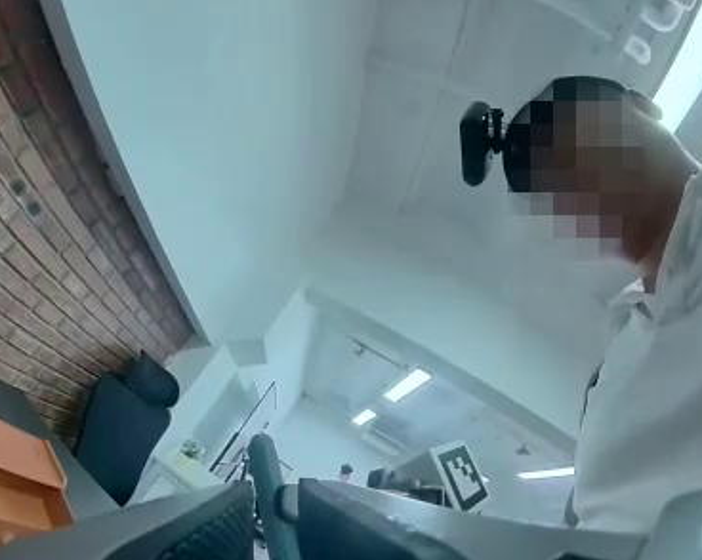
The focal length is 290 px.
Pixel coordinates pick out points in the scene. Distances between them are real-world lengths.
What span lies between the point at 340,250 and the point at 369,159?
0.721 metres

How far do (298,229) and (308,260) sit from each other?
236mm

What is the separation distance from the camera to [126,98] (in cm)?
49.2

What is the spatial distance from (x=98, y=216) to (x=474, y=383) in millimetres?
2039

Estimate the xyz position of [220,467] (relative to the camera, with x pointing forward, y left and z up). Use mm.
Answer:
(1892, 1037, -1567)

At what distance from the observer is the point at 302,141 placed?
1.389 meters

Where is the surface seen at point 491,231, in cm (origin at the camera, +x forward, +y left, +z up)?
(225.1, -107.1, 38.8)

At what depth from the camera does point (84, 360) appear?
70.6 centimetres

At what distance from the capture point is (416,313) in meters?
1.872

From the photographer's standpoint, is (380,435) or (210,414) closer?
(210,414)

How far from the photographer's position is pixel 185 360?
126.5 centimetres

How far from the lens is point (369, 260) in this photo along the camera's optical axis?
2062 millimetres

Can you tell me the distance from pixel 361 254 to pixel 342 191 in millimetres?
591

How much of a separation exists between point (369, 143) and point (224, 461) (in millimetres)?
2771

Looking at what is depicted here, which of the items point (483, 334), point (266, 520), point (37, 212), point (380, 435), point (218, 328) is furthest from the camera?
point (380, 435)

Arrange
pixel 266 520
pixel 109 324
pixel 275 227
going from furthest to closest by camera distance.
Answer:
pixel 275 227 > pixel 109 324 > pixel 266 520

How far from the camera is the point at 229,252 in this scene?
1.185m

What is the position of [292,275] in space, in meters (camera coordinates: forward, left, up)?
(1.776, 0.354, 0.035)

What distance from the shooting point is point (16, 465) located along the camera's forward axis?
18.0 cm

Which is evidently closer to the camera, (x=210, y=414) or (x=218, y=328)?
(x=218, y=328)

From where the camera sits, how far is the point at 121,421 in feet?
2.500

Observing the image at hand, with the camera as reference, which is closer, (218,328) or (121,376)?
(121,376)
